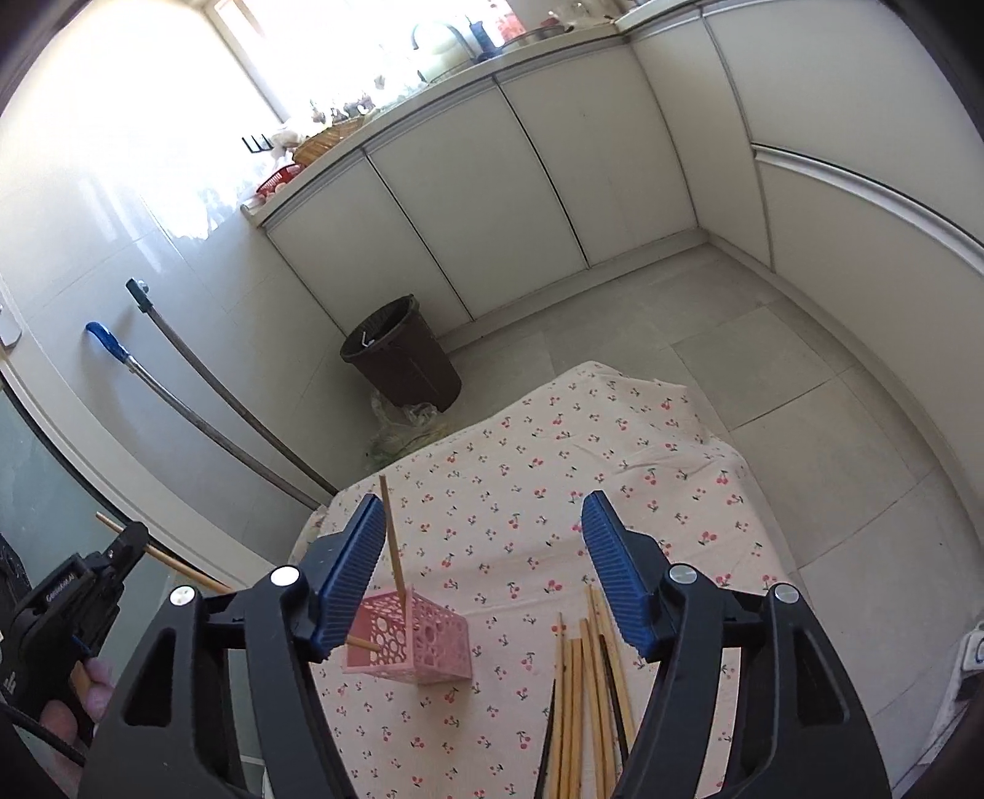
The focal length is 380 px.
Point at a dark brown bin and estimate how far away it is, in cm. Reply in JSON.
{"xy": [394, 348], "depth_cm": 92.2}
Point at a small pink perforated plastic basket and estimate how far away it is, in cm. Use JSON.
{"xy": [435, 653], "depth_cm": 26.8}
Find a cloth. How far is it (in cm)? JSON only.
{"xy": [486, 506], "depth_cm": 43.0}
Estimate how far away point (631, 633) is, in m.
0.067
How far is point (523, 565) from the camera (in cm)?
35.5
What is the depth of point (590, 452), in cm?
41.0
